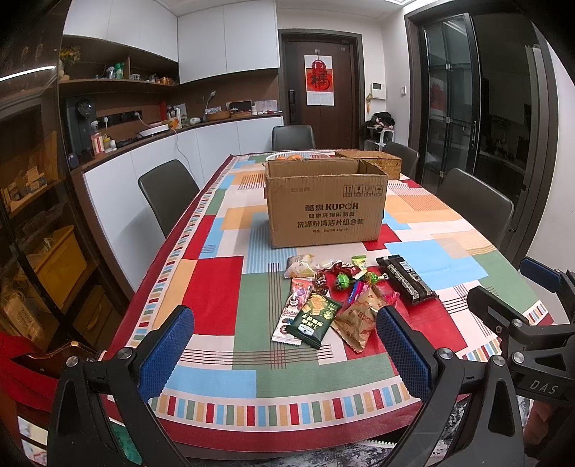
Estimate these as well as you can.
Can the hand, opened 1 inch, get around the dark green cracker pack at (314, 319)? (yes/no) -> no
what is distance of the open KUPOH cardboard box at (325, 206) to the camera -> Roughly 15.9 inches from the viewpoint.
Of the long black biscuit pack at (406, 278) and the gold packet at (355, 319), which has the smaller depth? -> Should be the gold packet.
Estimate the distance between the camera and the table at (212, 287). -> I'd estimate 14.7 inches.
